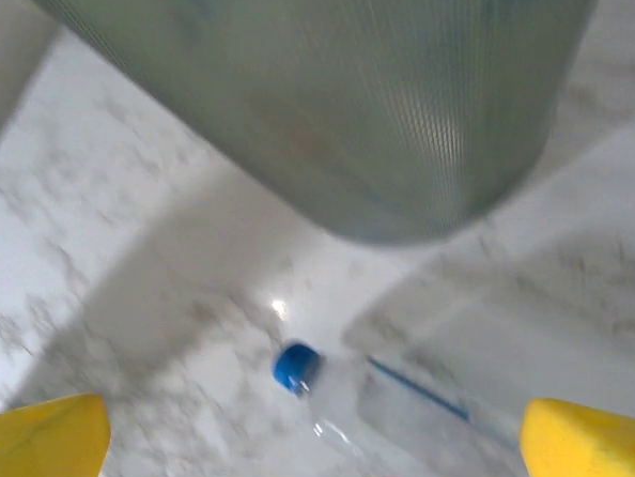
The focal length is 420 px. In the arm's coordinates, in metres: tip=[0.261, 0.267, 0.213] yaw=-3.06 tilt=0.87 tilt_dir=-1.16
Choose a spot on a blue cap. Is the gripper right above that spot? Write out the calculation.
Blue cap: pixel (296, 364)
Going straight down, the gripper lands at: (427, 420)
Offset right in the picture: about -0.072 m
Offset up in the picture: about 0.033 m
Picture right, in the arm's axes = (cos(yaw), sin(yaw)) = (cos(-3.06), sin(-3.06)) = (-0.997, -0.082)
Picture up, in the arm's axes = (-sin(yaw), cos(yaw)) = (0.082, -0.997)
Move = offset right * picture right + offset up * picture up = -0.072 * (-0.997, -0.082) + 0.033 * (0.082, -0.997) = (0.074, -0.027) m
New position = tip + move = (0.261, 0.267) + (0.074, -0.027) = (0.335, 0.240) m
Distance to move = sqrt(0.074^2 + (-0.027)^2) = 0.079 m
Lined up (within 0.02 m)? 0.079 >= 0.02, so no
